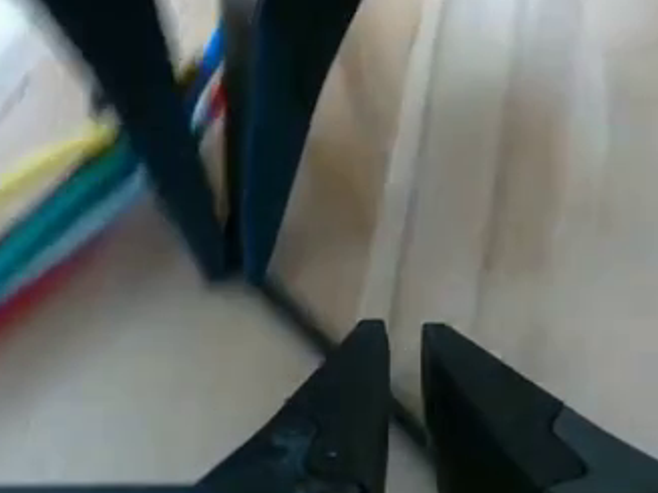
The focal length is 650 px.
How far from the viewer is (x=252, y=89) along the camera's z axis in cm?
11.2

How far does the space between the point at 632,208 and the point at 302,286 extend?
0.070 m

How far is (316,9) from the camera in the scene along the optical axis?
4.23 inches

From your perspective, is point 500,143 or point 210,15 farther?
point 210,15

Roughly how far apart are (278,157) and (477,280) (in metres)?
0.045

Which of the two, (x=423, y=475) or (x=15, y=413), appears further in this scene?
(x=15, y=413)

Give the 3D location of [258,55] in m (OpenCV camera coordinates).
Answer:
(-0.012, -0.032, 0.109)

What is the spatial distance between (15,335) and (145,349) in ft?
0.095

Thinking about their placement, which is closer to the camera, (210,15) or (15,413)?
(15,413)

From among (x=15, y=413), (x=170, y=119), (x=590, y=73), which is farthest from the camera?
(x=590, y=73)

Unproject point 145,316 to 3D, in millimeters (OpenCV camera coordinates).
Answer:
(-38, 15, 136)

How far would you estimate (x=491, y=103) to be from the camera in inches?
5.83

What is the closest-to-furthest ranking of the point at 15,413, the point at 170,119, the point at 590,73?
the point at 170,119, the point at 15,413, the point at 590,73

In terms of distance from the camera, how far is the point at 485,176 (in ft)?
0.454

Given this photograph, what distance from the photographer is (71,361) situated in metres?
0.134

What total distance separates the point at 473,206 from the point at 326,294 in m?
0.036

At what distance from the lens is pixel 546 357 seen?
118 mm

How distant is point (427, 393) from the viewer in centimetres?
9.3

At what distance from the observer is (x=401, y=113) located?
14.7cm

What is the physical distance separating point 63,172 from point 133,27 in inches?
2.39

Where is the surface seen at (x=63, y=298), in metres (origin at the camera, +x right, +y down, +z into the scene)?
(-0.057, 0.011, 0.140)

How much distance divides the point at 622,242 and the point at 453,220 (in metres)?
0.034

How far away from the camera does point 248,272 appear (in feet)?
0.429
